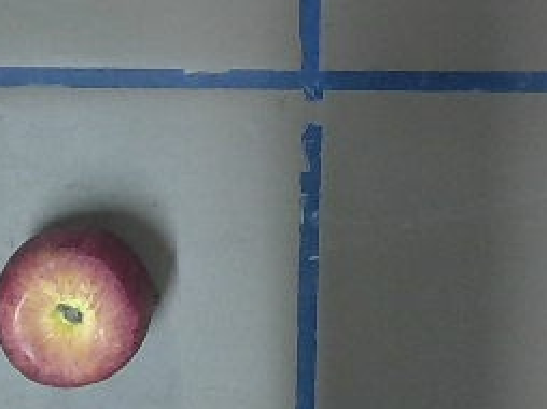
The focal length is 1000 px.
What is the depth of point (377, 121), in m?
0.497
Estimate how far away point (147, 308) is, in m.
0.476
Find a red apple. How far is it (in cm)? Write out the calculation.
Location: (74, 306)
Edges: (13, 364), (131, 247)
Apparent size = √((131 - 13)² + (364 - 247)²) = 166 px
Physical size ≈ 7.7 cm
Depth = focal length × physical size / apparent size = 1000 × 7.7 / 166 = 46.4 cm
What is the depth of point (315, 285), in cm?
51.2
